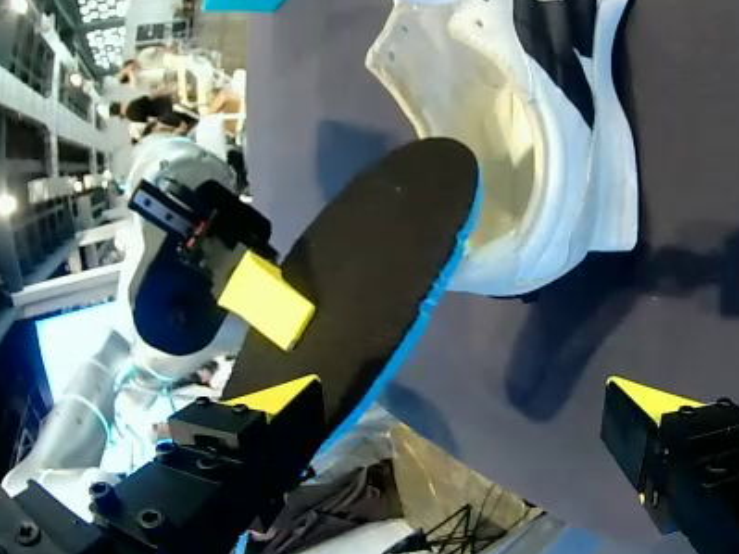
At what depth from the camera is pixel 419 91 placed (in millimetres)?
173

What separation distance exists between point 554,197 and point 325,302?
0.332 feet

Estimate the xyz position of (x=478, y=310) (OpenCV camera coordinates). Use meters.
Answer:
(0.090, 0.029, 0.315)

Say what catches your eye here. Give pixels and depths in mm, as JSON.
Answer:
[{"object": "white shoe", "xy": [539, 65], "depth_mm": 129}, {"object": "black insole", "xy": [363, 273], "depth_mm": 143}]

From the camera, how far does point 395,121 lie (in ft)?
1.157

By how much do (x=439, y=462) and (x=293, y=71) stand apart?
2.100 m

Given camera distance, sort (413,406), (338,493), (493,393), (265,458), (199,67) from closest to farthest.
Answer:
1. (265,458)
2. (493,393)
3. (413,406)
4. (199,67)
5. (338,493)

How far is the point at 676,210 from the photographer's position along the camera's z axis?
0.157 m

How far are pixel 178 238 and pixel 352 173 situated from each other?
281 mm

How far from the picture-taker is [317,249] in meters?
0.171

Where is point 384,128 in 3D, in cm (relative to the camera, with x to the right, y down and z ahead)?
(1.1, -14.7, 37.1)

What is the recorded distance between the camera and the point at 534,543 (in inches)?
20.80

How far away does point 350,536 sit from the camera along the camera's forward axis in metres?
2.673

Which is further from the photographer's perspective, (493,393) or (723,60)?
(493,393)

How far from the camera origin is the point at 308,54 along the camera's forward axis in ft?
1.622

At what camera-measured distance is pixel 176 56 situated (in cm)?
230.5

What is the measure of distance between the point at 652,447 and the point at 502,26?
15.3 cm

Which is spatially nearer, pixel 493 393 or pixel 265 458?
pixel 265 458
